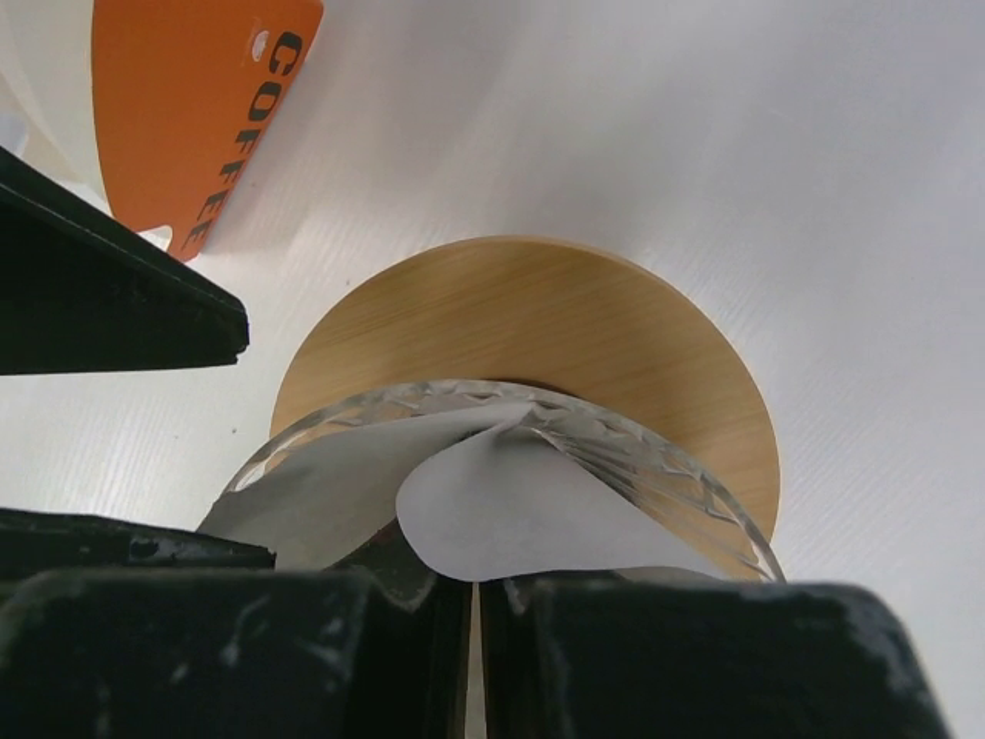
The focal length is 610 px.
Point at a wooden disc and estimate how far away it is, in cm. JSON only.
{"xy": [520, 308], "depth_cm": 12.9}
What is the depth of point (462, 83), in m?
0.245
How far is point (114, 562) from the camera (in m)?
0.066
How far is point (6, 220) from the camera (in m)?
0.078
